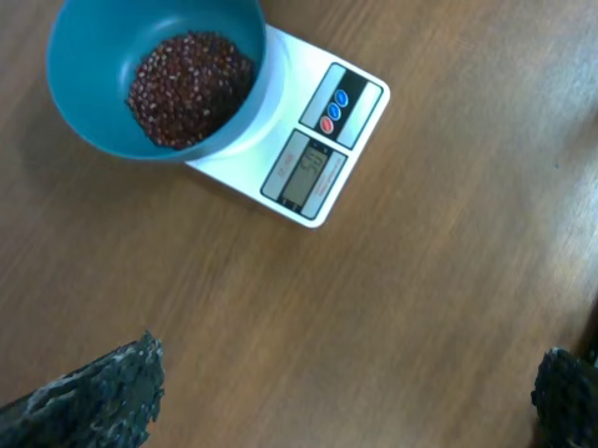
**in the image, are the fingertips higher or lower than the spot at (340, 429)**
In the image, the fingertips appear higher than the spot at (340, 429).

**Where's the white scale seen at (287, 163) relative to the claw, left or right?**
It's left for the white scale seen at (287, 163).

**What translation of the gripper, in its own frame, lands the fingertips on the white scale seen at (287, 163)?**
Go 6.2 cm left, 3.9 cm down and 28.1 cm forward.

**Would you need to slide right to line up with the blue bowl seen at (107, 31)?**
No.

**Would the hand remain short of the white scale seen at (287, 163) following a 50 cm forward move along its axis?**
No.

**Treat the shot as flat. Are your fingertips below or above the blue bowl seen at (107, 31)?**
The fingertips appear below the blue bowl seen at (107, 31) in the shot.

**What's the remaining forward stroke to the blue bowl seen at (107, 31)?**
Roughly 30.1 cm.

